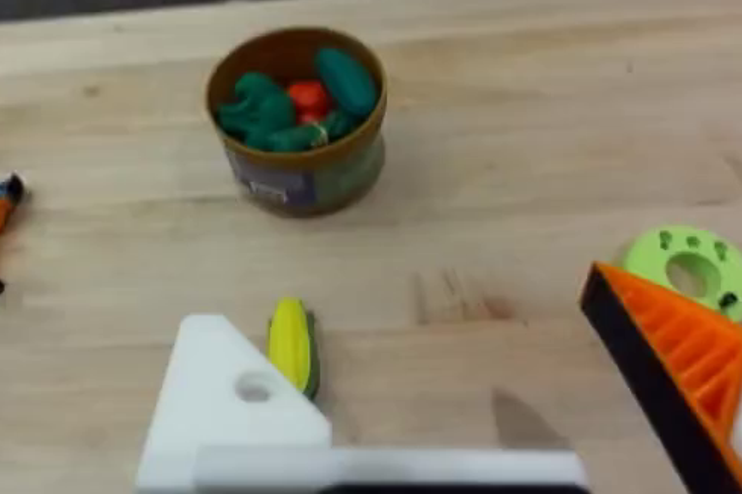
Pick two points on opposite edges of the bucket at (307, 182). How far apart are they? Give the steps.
Actual size ~ 15.4 cm
Edge pixels: (295, 28), (295, 214)
Size in the image = 214 - 28 = 186 px
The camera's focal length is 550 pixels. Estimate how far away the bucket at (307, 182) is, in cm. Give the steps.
Depth = focal length * actual size / size in the image = 550 * 15.4 / 186 = 45.5 cm
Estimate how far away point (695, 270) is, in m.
0.420
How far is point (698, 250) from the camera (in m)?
0.414
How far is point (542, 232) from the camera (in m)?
0.455
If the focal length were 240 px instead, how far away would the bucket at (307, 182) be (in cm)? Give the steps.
Depth = focal length * actual size / size in the image = 240 * 15.4 / 186 = 19.9 cm
